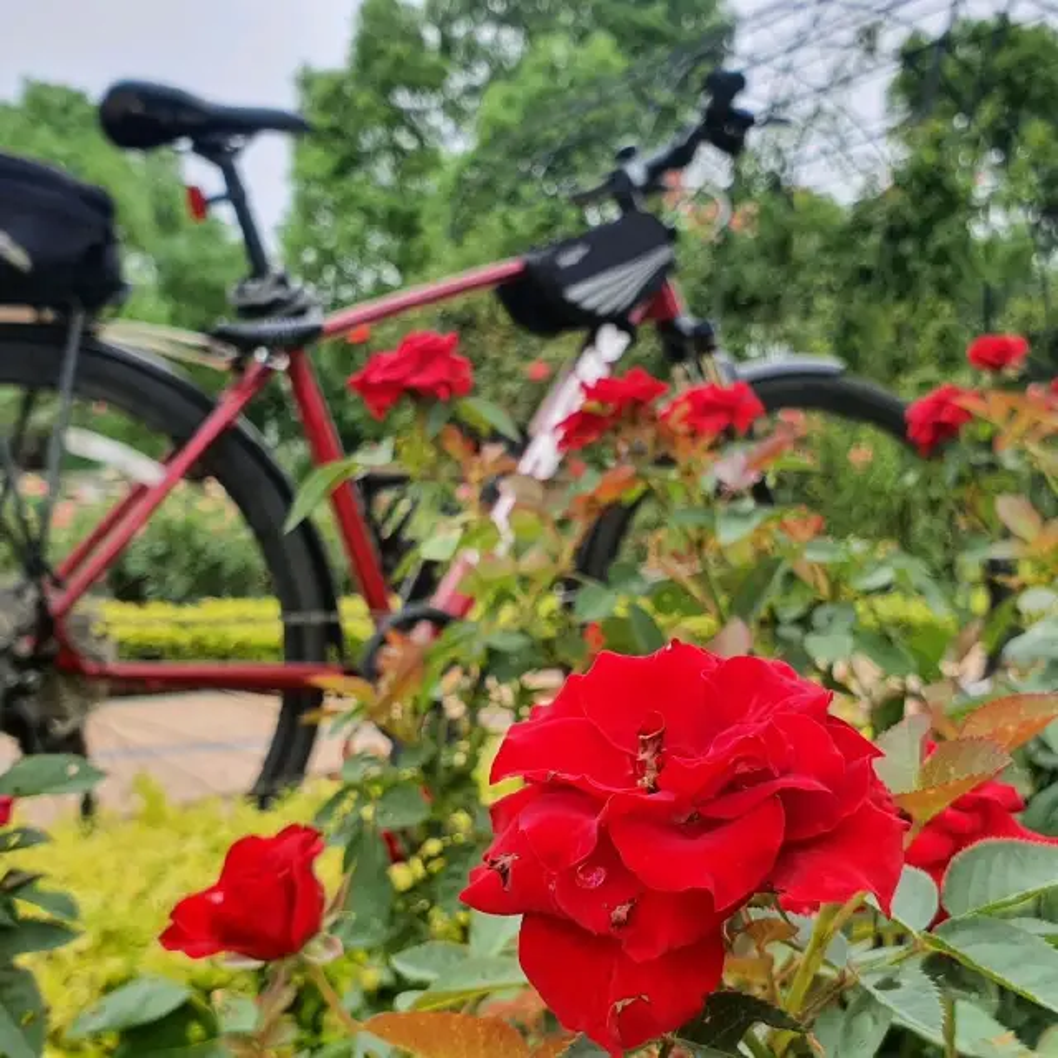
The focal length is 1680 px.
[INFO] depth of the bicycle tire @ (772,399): 2.09 metres
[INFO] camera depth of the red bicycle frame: 1.88 metres
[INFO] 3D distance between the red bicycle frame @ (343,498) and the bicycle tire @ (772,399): 0.56 metres
